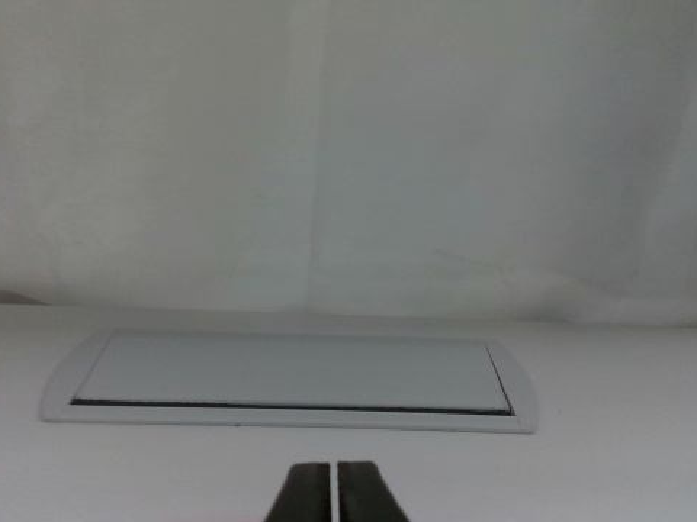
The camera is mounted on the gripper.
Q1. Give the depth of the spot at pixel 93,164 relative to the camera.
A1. Somewhere near 53 centimetres.

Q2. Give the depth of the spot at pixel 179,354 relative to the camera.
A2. Somewhere near 50 centimetres.

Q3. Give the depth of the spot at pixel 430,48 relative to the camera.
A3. Somewhere near 48 centimetres.

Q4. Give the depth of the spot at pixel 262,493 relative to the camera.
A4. Somewhere near 37 centimetres.

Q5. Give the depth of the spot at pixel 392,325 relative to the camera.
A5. Somewhere near 56 centimetres.

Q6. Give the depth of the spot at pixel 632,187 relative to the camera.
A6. Somewhere near 53 centimetres.

